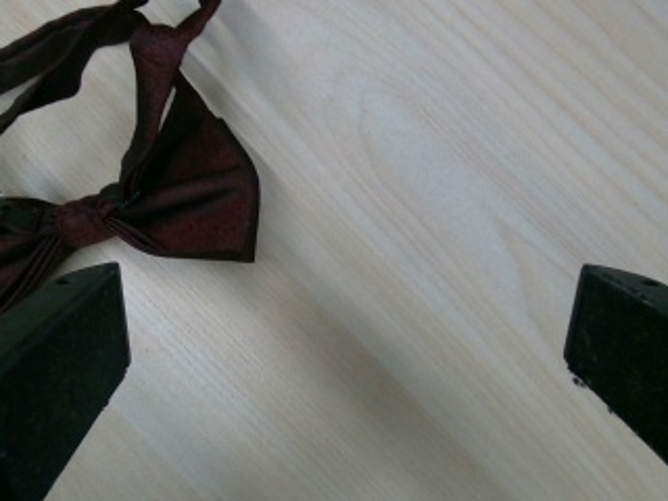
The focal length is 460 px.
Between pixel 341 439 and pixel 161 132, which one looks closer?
pixel 161 132

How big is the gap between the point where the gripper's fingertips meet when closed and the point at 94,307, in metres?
0.06

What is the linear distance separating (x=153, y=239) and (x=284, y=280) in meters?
0.05

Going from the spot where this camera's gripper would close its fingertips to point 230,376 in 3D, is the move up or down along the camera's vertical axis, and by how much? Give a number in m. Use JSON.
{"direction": "down", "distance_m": 0.040}

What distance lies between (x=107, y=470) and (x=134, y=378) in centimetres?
3.4

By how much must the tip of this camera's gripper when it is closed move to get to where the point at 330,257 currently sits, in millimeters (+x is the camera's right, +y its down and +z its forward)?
(-3, -4, 57)

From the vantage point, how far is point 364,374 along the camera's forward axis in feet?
0.55

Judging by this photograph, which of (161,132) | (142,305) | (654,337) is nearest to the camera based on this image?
(654,337)

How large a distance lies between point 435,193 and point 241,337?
9.0 centimetres

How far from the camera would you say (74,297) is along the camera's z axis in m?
0.07

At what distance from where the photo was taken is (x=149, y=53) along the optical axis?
12.0 centimetres

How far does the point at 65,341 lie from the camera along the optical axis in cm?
6.7

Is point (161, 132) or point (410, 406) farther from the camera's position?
point (410, 406)

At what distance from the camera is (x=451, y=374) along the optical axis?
0.17 metres

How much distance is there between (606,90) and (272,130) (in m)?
0.13

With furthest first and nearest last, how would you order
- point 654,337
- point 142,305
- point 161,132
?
point 142,305
point 161,132
point 654,337

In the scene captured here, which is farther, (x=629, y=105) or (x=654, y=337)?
(x=629, y=105)

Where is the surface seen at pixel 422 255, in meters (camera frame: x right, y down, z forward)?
(0.033, 0.002, 0.173)

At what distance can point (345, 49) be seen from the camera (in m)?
0.17

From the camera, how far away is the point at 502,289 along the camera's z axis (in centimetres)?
17.4

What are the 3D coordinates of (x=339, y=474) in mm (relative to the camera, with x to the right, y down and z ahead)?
(2, 82, 165)

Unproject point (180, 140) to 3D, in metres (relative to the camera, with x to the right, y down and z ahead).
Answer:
(-0.052, -0.037, 0.150)

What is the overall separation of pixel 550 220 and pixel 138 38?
15.4 cm

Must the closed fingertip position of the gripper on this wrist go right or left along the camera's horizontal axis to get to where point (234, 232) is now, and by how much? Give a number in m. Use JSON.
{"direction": "left", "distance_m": 0.034}

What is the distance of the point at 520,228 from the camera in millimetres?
176

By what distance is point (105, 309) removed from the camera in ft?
0.26

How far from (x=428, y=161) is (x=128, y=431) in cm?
14.9
